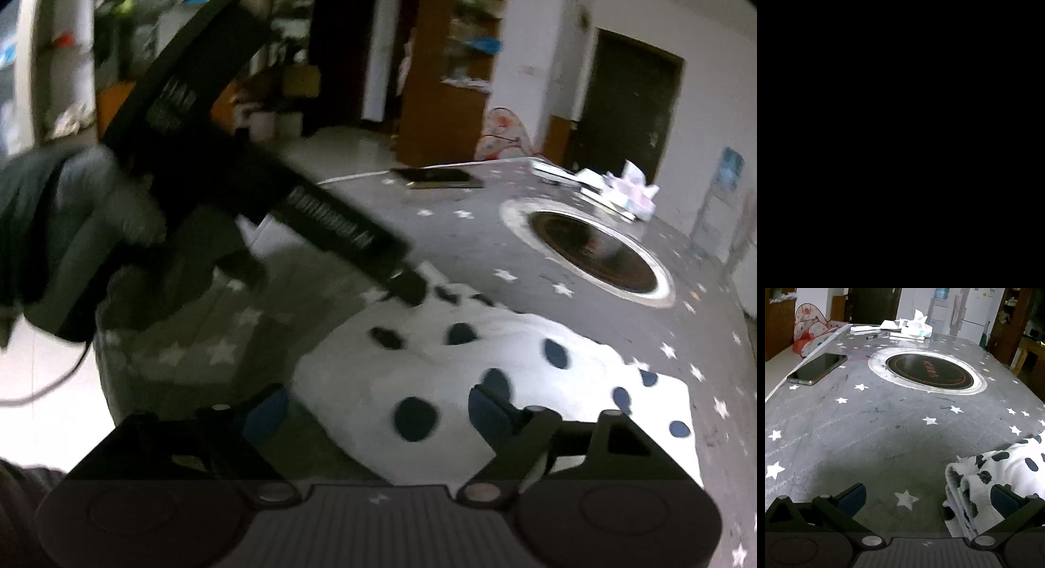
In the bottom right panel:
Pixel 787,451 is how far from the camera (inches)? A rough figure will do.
about 8 inches
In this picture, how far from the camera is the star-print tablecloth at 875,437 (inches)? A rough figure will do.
about 10 inches
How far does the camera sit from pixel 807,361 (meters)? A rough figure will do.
about 0.45 meters
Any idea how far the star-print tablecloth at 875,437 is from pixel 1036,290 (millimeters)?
about 4202 millimeters
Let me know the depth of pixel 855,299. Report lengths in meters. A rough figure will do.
about 3.24 meters
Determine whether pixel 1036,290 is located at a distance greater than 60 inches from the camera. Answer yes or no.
yes
